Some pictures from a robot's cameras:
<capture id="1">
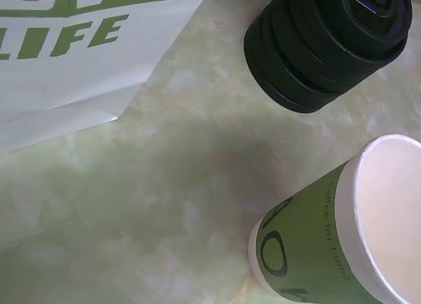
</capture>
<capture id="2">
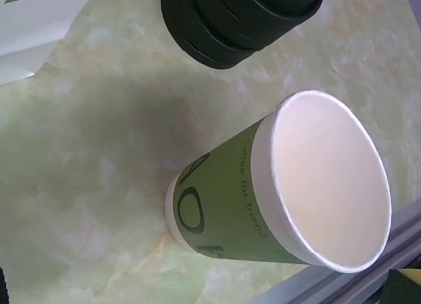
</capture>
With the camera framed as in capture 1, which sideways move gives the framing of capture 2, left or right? Right.
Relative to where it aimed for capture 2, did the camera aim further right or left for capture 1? Left.
